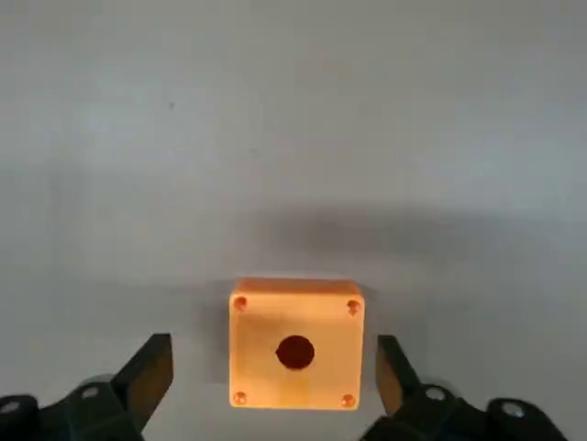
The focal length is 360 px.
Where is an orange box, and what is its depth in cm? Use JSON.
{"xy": [296, 328], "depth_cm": 20.4}
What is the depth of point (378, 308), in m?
0.24
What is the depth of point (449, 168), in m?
0.23
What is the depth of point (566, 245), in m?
0.24
